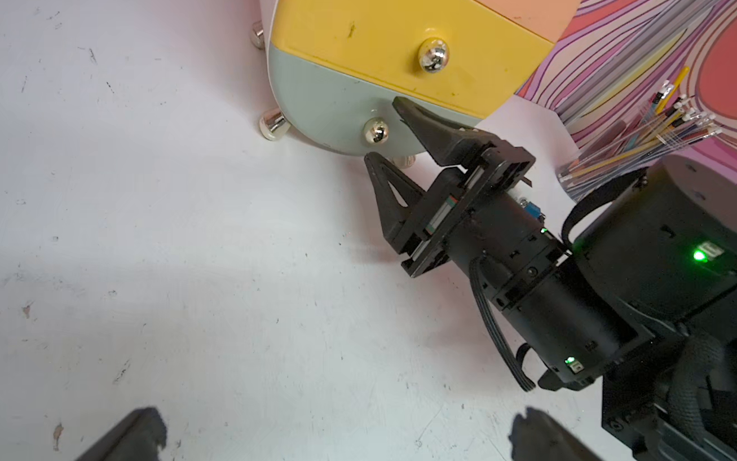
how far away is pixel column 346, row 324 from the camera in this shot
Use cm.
approximately 29 centimeters

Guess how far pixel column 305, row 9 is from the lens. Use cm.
approximately 22 centimeters

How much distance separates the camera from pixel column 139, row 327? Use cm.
approximately 21 centimeters

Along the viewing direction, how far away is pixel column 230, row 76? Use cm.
approximately 35 centimeters

